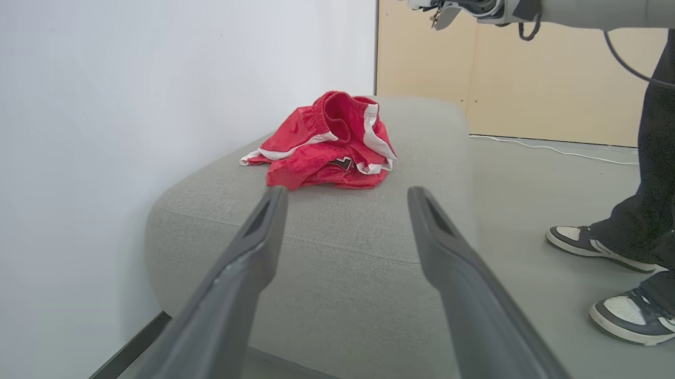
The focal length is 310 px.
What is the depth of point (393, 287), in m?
0.373
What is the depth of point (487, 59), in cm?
166.6
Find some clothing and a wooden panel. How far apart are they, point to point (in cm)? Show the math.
Clothing: pixel (322, 148), depth ≈ 46.0 cm
Wooden panel: pixel (547, 87), depth ≈ 163.9 cm
Gap across the image ≈ 115.4 cm
Depth gap = 163.9 - 46.0 = 117.9 cm
Straight-line distance = √(gap across the image² + depth gap²) = √(115.4² + 117.9²) = 165.0 cm
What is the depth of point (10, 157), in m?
0.367
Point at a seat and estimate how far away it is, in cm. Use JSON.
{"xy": [341, 248], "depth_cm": 39.8}
